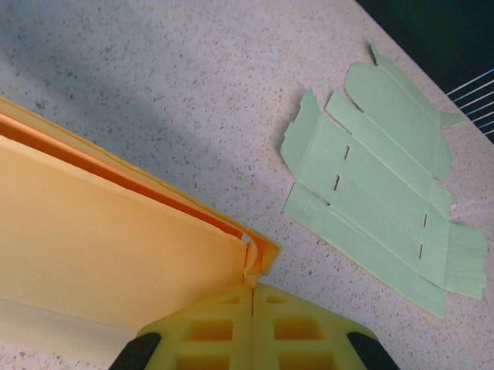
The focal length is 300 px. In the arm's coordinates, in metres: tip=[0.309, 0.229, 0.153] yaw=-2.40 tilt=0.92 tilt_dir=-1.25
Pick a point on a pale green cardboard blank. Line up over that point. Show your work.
Pale green cardboard blank: at (366, 169)
Going straight down, the gripper lands at: (155, 300)
Offset right in the image: about 0.226 m
Offset up in the image: about 0.144 m
Image right, in the arm's axes = (cos(yaw), sin(yaw)) = (cos(-2.40), sin(-2.40)) = (-0.737, -0.675)
Image up, in the arm's axes = (-sin(yaw), cos(yaw)) = (0.675, -0.737)
Move = offset right * image right + offset up * image up = 0.226 * (-0.737, -0.675) + 0.144 * (0.675, -0.737) = (-0.069, -0.259) m
Target = tip + move = (0.309, 0.229) + (-0.069, -0.259) = (0.240, -0.030) m
Length of the move = sqrt((-0.069)^2 + (-0.259)^2) = 0.268 m
Already lined up (within 0.02 m)? 0.268 >= 0.02, so no
